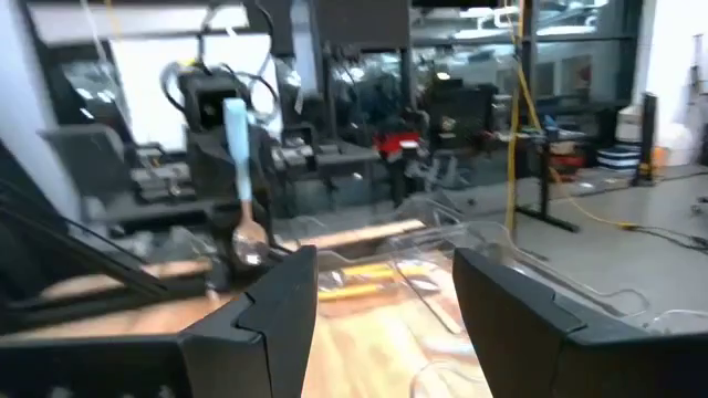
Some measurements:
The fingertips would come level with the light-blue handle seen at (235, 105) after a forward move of 0.25 m.
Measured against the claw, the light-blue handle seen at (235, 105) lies left.
